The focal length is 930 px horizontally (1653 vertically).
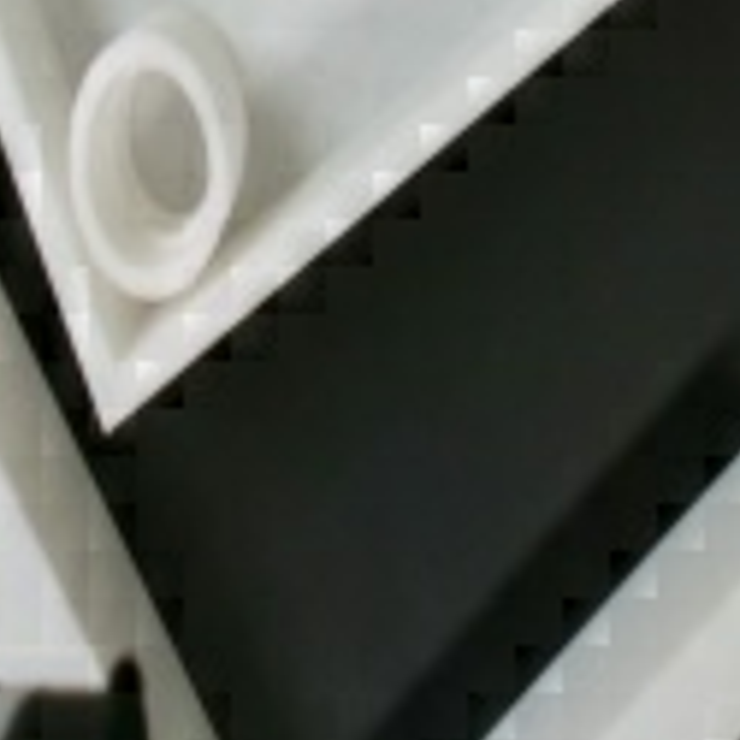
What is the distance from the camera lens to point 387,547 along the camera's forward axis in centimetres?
25.2

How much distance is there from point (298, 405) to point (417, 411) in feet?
0.10

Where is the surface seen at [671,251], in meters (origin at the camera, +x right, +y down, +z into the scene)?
(0.078, -0.017, 0.235)

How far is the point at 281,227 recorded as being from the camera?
20.9 centimetres

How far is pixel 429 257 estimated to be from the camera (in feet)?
0.78

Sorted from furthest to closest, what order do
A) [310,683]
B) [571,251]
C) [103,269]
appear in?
1. [310,683]
2. [571,251]
3. [103,269]

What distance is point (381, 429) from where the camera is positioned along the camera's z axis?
9.70 inches

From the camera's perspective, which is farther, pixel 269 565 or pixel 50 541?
pixel 269 565

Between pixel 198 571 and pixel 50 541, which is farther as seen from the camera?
pixel 198 571

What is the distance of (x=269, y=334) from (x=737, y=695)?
0.13 metres

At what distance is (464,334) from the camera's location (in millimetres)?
241

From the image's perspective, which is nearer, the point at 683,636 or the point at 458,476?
the point at 683,636

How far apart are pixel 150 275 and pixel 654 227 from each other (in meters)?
0.12

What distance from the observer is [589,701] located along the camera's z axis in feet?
0.78

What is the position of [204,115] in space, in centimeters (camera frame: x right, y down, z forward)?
(-3.5, -3.1, 20.5)

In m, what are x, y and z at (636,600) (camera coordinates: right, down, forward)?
(0.069, 0.034, 0.241)

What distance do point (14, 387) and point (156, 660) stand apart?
0.168ft

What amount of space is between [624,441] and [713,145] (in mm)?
50

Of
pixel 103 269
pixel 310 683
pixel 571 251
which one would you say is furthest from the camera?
pixel 310 683

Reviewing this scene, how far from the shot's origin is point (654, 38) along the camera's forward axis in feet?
0.74

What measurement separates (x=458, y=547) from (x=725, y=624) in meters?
0.07

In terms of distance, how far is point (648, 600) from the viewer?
238 mm

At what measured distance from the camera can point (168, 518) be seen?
9.94 inches
